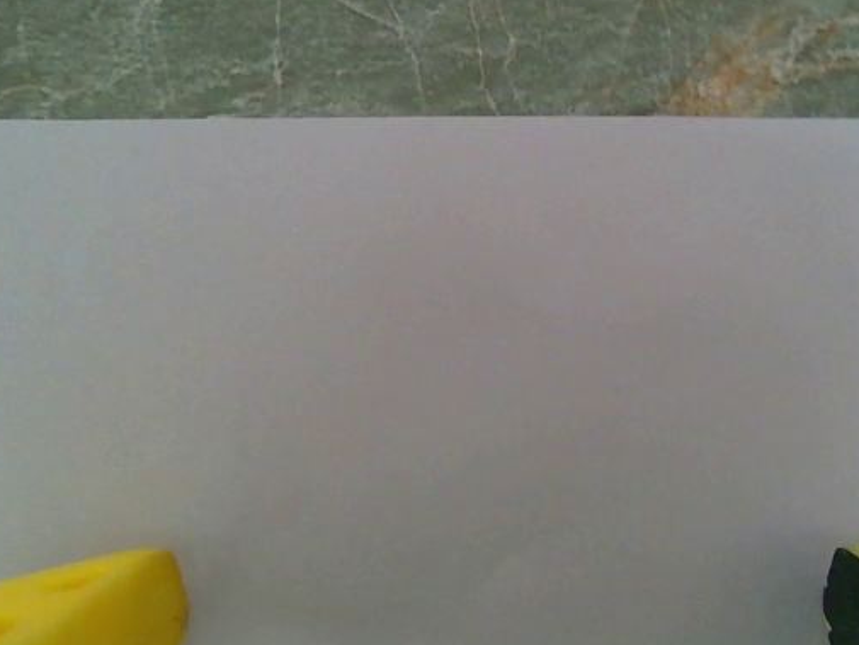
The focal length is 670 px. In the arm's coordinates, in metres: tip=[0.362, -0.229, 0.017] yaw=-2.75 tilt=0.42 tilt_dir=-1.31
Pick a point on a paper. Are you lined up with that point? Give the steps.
Paper: pixel (502, 419)
Spot straight below the gripper: (492, 571)
Offset right in the picture ≈ 0.003 m
Offset up in the picture ≈ 0.023 m
Picture right, in the arm's axes = (cos(yaw), sin(yaw)) = (cos(-2.75), sin(-2.75)) = (-0.924, -0.382)
Picture up, in the arm's axes = (-sin(yaw), cos(yaw)) = (0.382, -0.924)
Move = offset right × picture right + offset up × picture up = 0.003 × (-0.924, -0.382) + 0.023 × (0.382, -0.924) = (0.006, -0.022) m
Goal = tip + move = (0.362, -0.229) + (0.006, -0.022) = (0.368, -0.251) m
Distance to move = √(0.006² + (-0.022)²) = 0.023 m
Lined up (within 0.02 m)? 0.023 ≥ 0.02, so no
